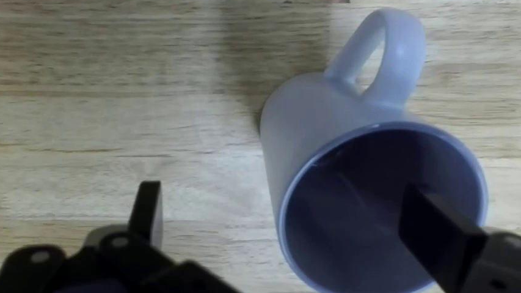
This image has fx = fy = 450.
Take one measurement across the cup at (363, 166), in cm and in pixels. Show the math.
Real size: about 12.6 cm
Opposite edges: (324, 71), (416, 292)
Size in the image = sqrt((416 - 324)^2 + (292 - 71)^2) = 239 px
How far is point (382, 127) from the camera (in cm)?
16.8
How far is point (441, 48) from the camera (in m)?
0.283
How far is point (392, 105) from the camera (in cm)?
18.7
